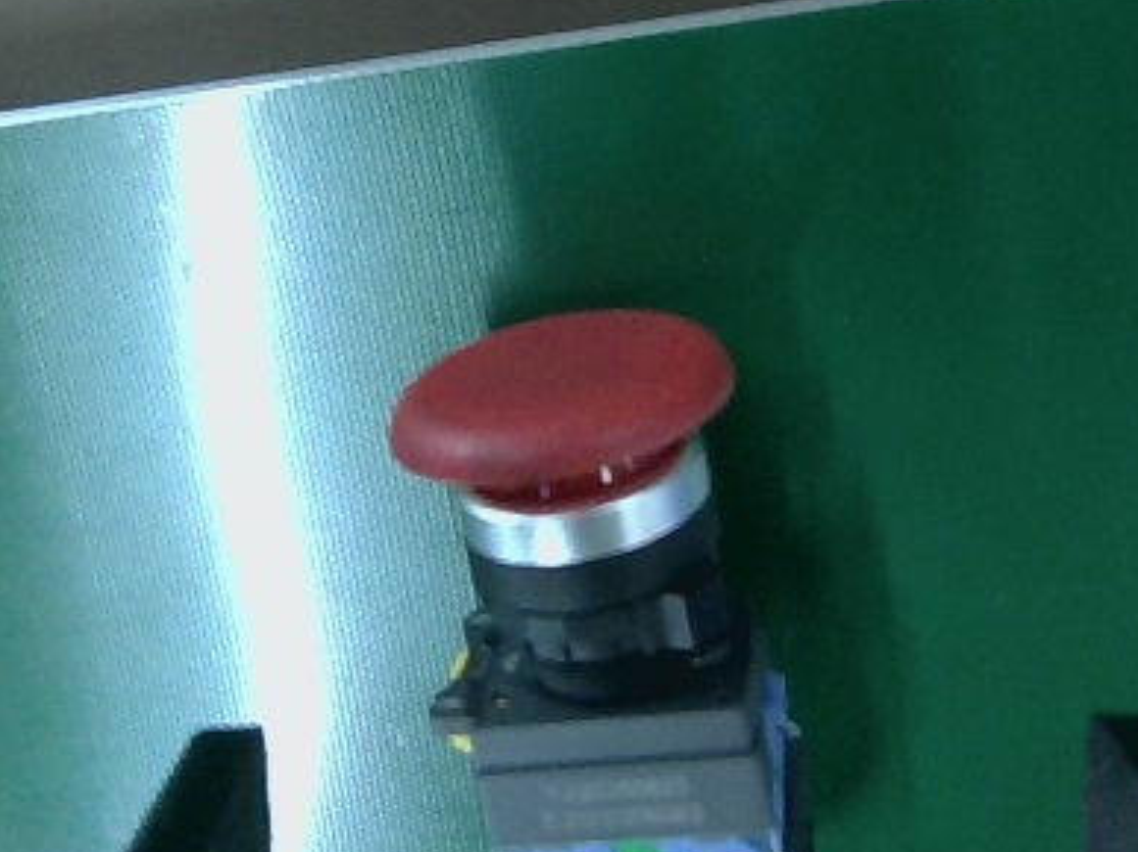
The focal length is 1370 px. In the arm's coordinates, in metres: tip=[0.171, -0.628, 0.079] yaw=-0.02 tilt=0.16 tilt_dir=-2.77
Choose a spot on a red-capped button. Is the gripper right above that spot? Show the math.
Red-capped button: at (557, 401)
Where the gripper would land: (668, 753)
Gap right in the picture ~ -0.012 m
Gap up in the picture ~ 0.043 m
Picture right, in the arm's axes = (cos(yaw), sin(yaw)) = (cos(-0.02), sin(-0.02)) = (1.000, -0.020)
Picture up, in the arm's axes = (-sin(yaw), cos(yaw)) = (0.020, 1.000)
Move = gap right * picture right + gap up * picture up = -0.012 * (1.000, -0.020) + 0.043 * (0.020, 1.000) = (-0.011, 0.043) m
Target = tip + move = (0.171, -0.628) + (-0.011, 0.043) = (0.160, -0.585) m
Length of the move = sqrt((-0.011)**2 + 0.043**2) = 0.044 m
Lined up (within 0.02 m)? 0.044 >= 0.02, so no
